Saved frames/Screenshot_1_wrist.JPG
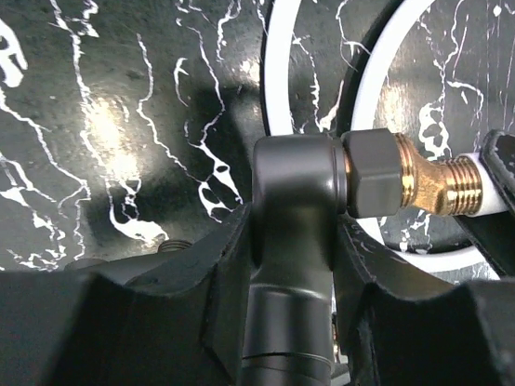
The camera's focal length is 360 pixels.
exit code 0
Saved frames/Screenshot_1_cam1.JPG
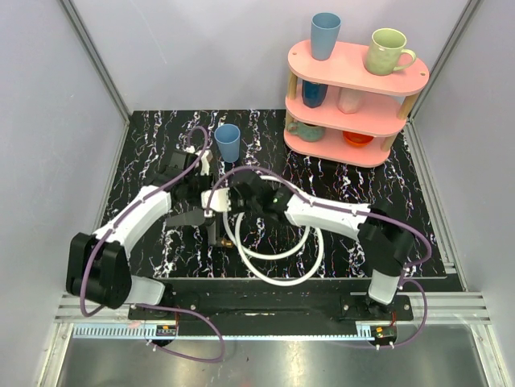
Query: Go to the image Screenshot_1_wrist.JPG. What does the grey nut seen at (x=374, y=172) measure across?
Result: 0.6 inches
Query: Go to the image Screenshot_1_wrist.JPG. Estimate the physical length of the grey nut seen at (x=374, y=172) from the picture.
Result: 1.0 inches
